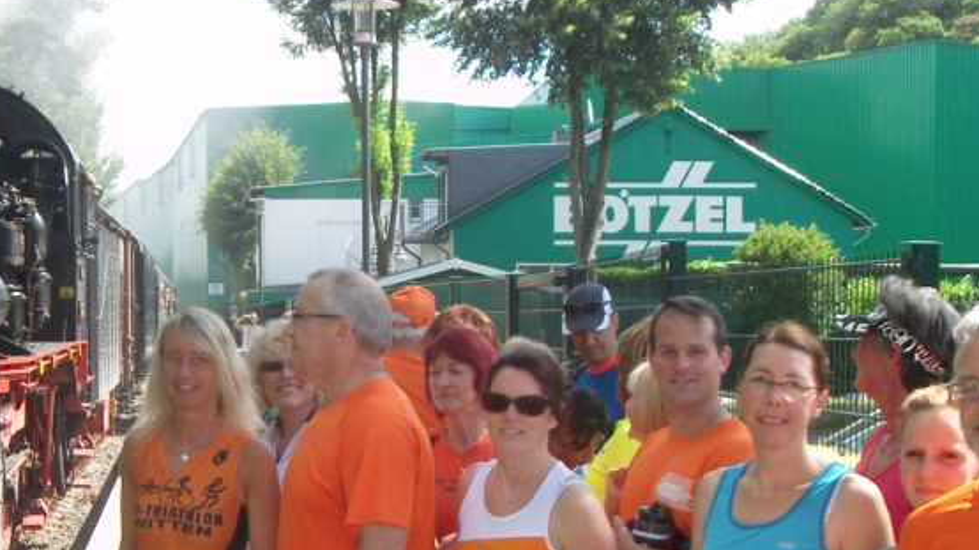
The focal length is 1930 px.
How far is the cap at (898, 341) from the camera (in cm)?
422.0
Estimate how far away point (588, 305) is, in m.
7.038
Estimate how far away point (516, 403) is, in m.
4.305
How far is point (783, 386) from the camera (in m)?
3.775
